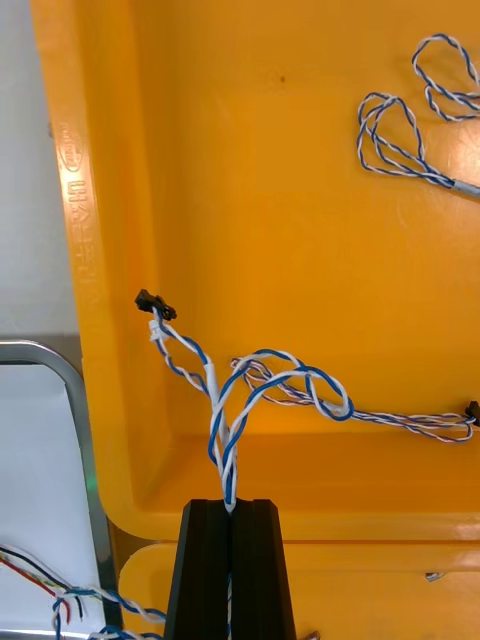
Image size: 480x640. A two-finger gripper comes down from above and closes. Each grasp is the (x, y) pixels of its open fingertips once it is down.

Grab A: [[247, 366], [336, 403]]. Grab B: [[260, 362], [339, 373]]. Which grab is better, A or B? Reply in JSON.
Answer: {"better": "B", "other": "slips"}

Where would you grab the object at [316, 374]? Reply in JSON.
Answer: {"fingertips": [[285, 317], [321, 416]]}

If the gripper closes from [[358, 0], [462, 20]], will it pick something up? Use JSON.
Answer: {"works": false, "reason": "misses"}

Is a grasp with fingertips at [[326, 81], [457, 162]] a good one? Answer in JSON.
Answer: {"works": true}

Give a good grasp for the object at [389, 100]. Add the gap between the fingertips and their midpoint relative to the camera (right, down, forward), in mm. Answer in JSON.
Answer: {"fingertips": [[350, 78], [433, 161]], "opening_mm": 59, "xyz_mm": [81, -101, 197]}

